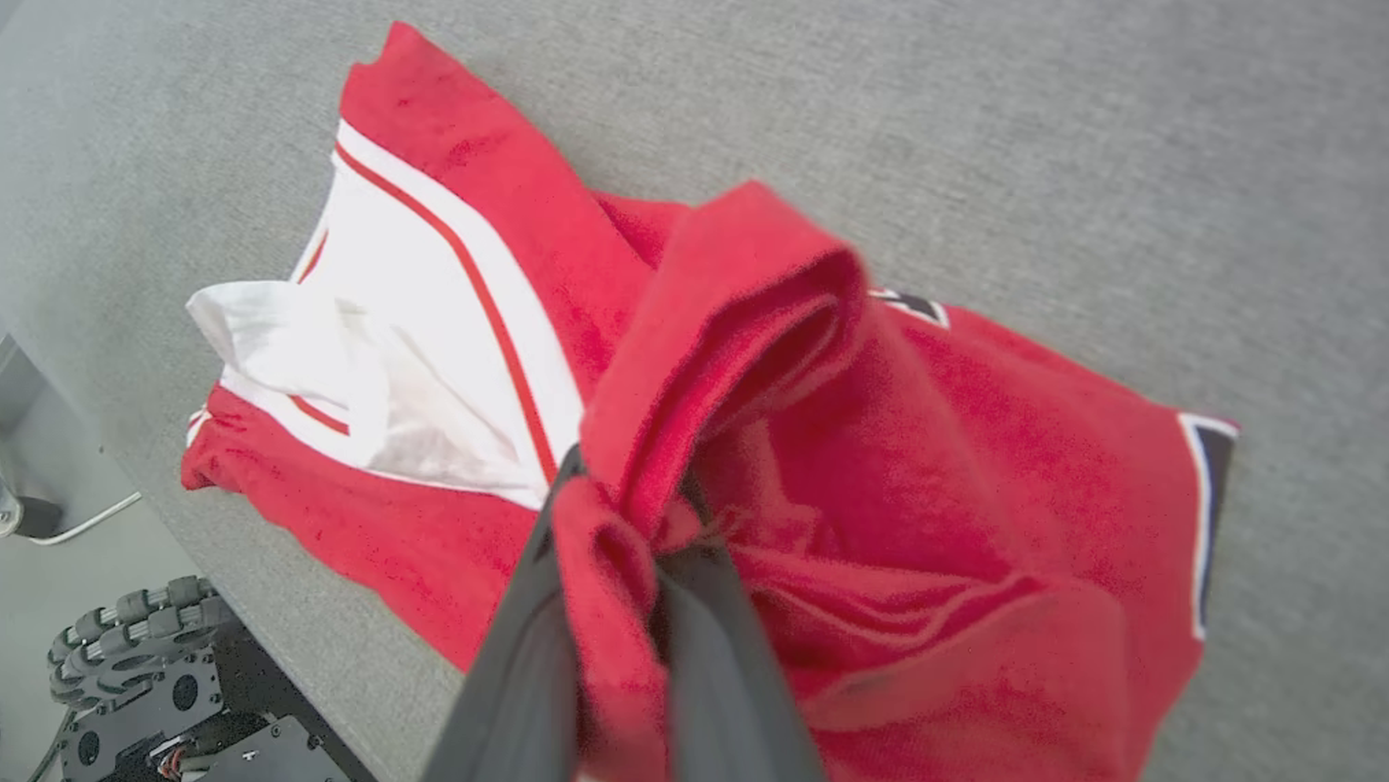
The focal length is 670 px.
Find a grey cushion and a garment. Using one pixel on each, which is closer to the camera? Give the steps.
Grey cushion: at (1134, 136), depth ≈ 16.6 cm
Garment: at (964, 497), depth ≈ 12.6 cm
Depths: 12.6 < 16.6
Closer: garment
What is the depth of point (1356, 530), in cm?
13.1
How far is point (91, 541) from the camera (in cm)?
86.9
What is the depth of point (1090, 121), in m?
0.170
